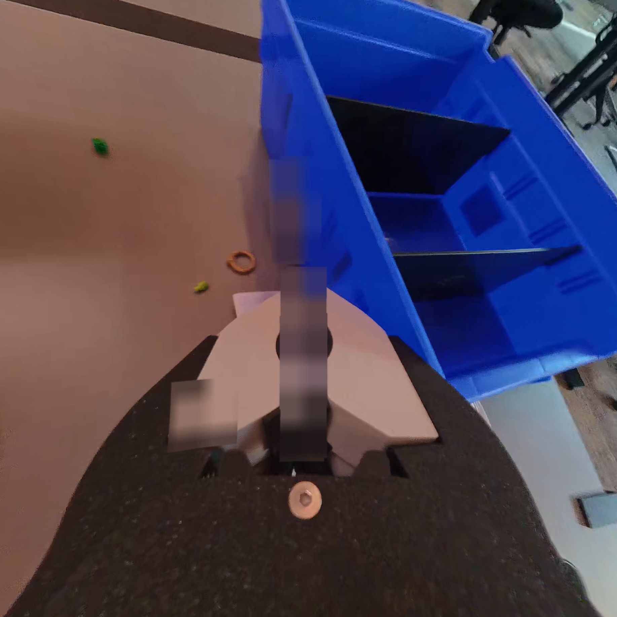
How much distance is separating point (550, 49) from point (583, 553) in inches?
184.27

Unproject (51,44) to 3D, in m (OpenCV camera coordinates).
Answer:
(-0.216, -0.221, 0.229)

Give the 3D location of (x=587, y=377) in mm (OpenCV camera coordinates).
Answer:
(1309, 326, 1280)

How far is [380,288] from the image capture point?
0.116m

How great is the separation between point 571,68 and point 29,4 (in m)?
4.566

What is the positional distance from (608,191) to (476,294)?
0.106m

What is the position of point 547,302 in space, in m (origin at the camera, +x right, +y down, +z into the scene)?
(0.194, -0.005, 0.222)

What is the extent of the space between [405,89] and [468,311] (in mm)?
223

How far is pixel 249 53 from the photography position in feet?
0.998

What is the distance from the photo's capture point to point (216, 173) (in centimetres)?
22.8

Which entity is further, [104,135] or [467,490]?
[104,135]

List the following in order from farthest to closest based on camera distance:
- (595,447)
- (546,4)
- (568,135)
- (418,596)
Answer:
(546,4), (595,447), (568,135), (418,596)

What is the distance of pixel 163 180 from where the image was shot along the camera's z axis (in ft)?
0.689

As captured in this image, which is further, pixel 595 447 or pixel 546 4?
pixel 546 4

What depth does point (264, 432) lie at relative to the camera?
0.068m

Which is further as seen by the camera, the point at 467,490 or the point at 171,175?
the point at 171,175

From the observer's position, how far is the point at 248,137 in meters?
0.255

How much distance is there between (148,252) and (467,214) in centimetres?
28.8

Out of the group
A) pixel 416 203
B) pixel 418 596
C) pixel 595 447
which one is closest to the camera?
pixel 418 596

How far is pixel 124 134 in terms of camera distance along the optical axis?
0.216m

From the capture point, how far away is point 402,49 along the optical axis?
0.237 metres

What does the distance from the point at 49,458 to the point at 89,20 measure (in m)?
0.368

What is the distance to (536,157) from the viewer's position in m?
0.224
